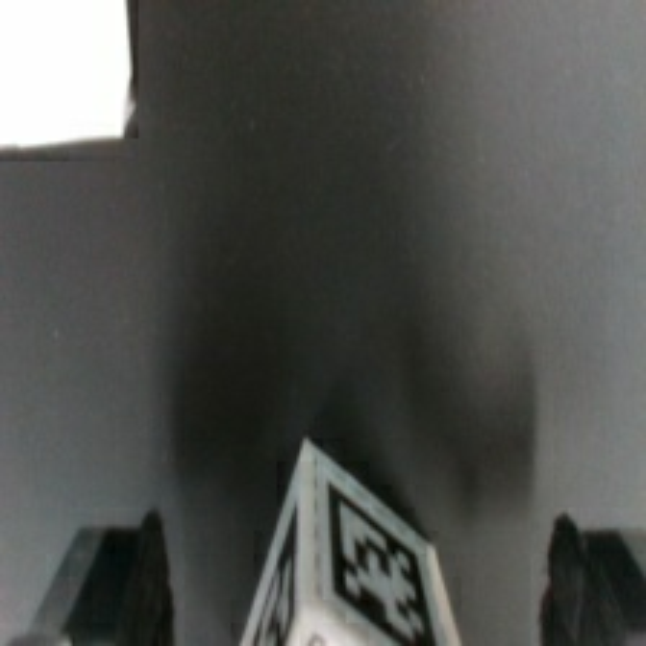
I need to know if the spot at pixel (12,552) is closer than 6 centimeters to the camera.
no
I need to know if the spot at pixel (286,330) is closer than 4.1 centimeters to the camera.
no
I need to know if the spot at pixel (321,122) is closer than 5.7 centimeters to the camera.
no
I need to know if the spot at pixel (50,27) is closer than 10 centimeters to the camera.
yes
